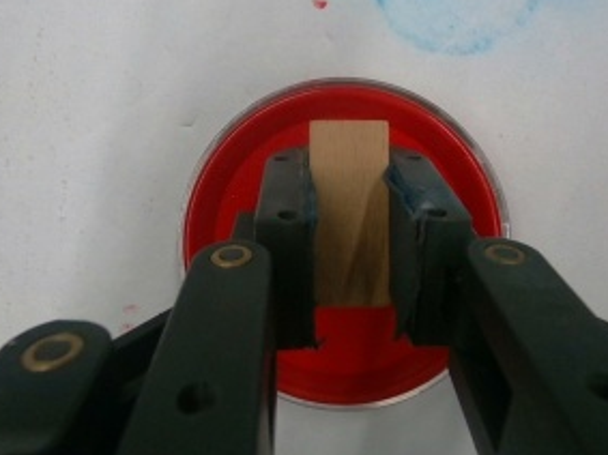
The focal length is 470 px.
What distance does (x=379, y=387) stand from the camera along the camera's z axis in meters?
0.11

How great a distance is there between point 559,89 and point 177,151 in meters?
0.10

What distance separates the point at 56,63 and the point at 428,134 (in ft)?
0.35

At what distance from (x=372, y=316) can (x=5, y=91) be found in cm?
12.3

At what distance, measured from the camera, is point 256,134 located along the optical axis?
113mm

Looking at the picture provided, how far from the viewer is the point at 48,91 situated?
13.5cm

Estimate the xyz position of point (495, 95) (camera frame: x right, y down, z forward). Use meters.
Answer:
(0.050, -0.034, 0.118)

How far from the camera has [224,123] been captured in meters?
0.13

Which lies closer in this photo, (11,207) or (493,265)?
(493,265)

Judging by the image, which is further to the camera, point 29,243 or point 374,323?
point 29,243

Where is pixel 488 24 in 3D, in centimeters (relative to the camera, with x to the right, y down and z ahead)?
(4.8, -5.3, 11.8)

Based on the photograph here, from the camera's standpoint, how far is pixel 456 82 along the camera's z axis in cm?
11.9

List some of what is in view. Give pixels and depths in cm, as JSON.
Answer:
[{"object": "wooden block", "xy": [353, 211], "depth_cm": 9.4}]

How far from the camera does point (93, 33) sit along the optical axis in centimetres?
13.3

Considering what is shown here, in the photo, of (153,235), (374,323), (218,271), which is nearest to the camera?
(218,271)

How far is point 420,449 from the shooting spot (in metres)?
0.12

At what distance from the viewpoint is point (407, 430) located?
0.12 m

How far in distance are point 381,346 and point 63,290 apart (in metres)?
0.09
